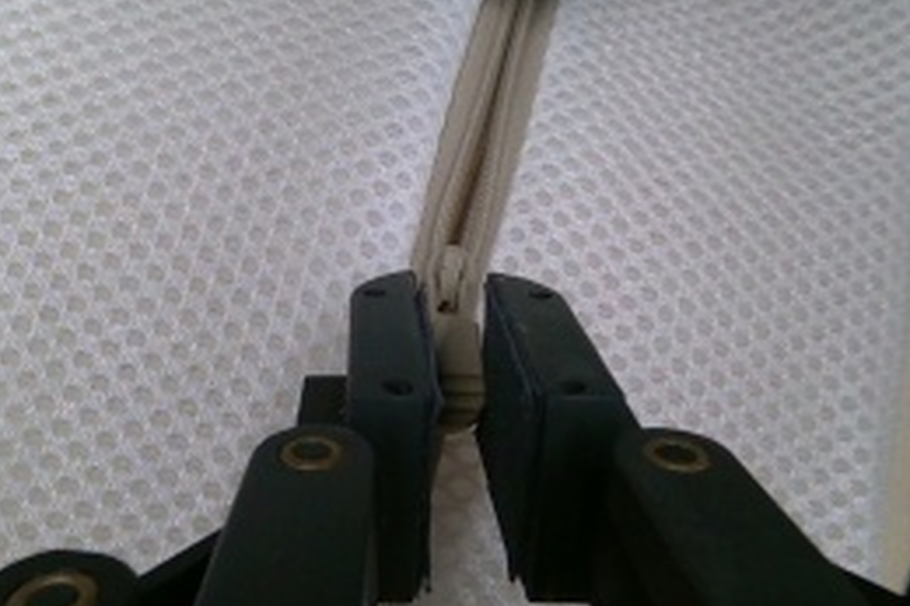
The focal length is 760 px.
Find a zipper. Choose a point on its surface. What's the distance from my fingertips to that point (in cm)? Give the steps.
Where the fingertips would meet: pixel (467, 353), depth ≈ 11.2 cm
Zipper: pixel (484, 131), depth ≈ 13.3 cm
Ahead = object depth − fingertip depth = 13.3 − 11.2 = 2.1 cm
Right of the fingertips ≈ 0.5 cm
Down from the fingertips ≈ -3.8 cm
Total distance = √(ahead² + right² + down²) = √(2.1² + 0.5² + (-3.8)²) = 4.4 cm
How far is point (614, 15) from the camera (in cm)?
14.5
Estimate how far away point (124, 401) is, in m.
0.12
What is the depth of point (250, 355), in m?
0.12
